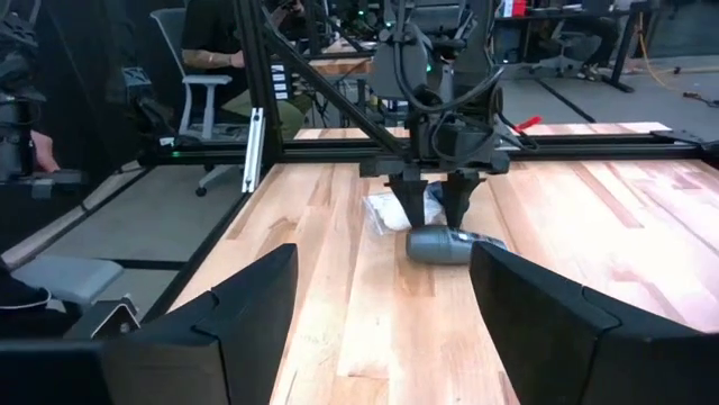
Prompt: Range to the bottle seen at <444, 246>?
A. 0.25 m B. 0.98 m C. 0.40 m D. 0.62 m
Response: C

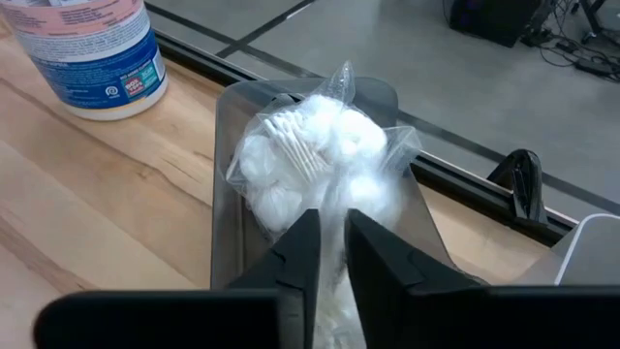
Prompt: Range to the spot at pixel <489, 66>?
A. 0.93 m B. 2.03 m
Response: B

